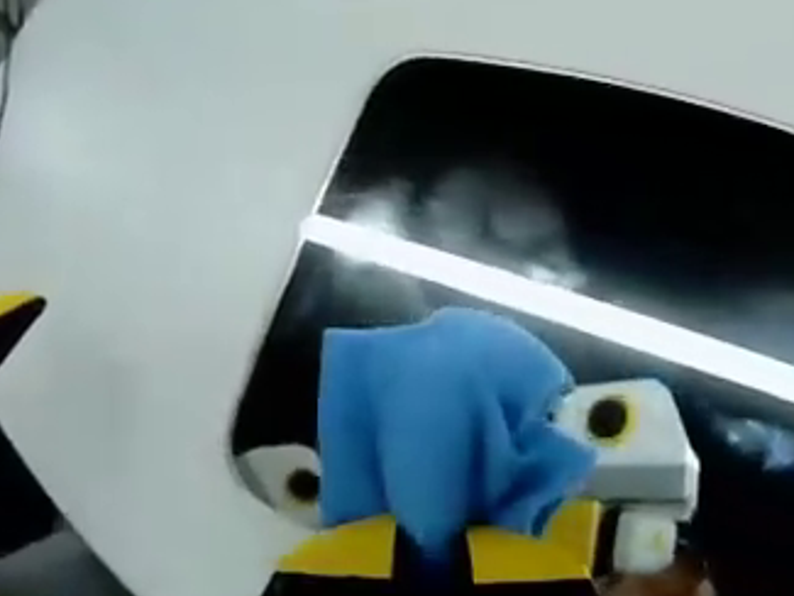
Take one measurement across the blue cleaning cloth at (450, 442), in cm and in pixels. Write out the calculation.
Actual size ~ 5.1 cm
Endpoints: (322, 467), (551, 424)
Size in the image = sqrt((551 - 322)**2 + (467 - 424)**2) = 233 px
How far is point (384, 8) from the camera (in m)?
0.192
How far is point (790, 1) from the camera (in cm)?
12.7
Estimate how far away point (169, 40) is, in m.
0.252
